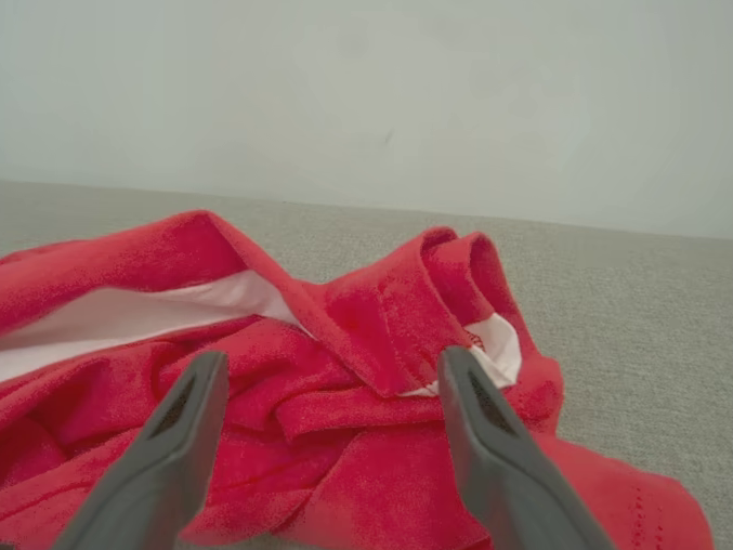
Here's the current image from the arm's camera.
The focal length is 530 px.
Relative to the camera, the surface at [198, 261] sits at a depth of 6.0 inches.
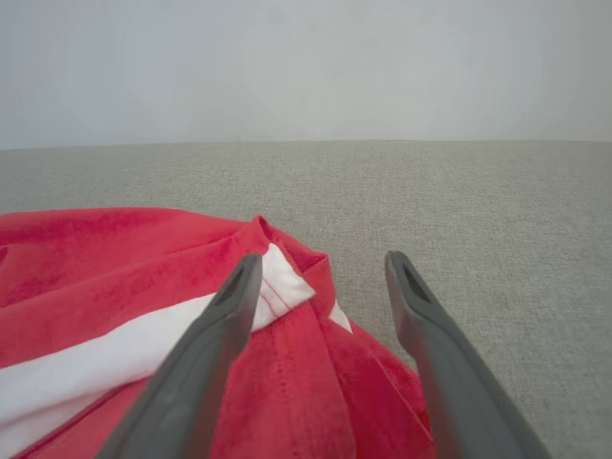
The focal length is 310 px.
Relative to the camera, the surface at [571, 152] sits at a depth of 11.0 inches.
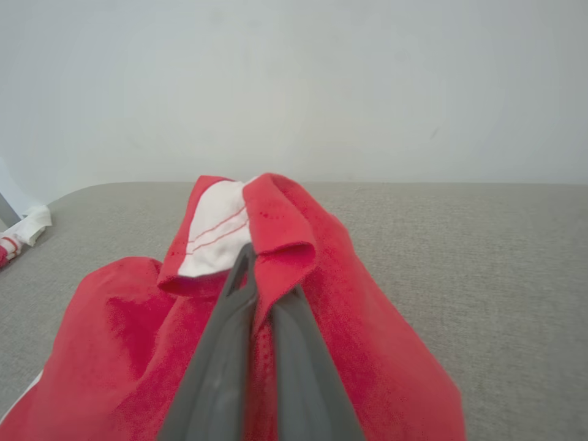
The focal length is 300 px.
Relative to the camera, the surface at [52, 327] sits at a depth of 8.4 inches.
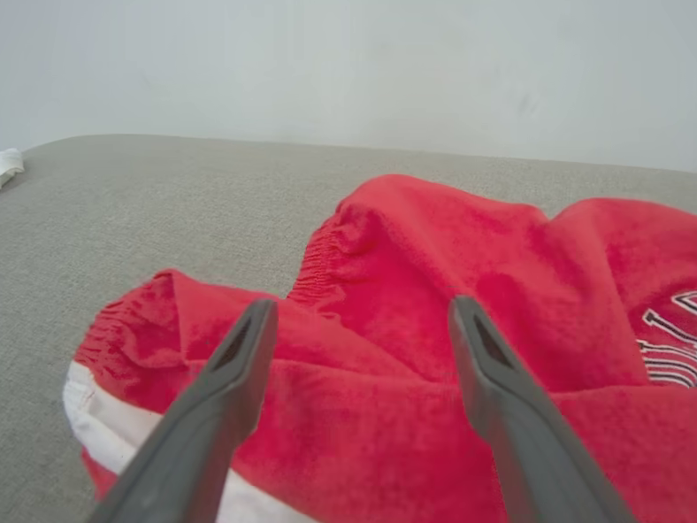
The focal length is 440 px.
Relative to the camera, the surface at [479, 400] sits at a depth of 3.2 inches.
